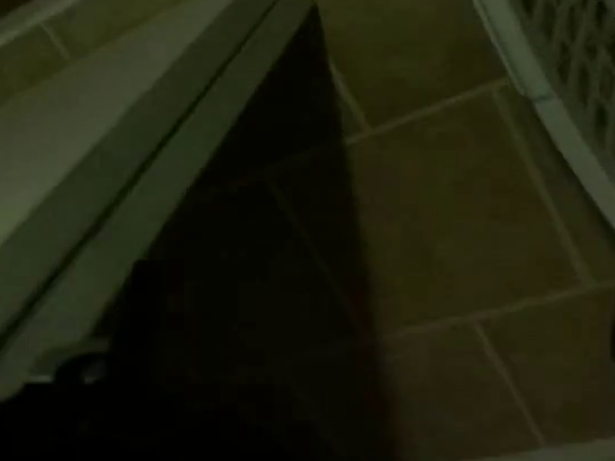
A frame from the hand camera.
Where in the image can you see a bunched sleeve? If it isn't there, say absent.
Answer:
absent
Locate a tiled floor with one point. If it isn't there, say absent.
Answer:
x=465, y=188
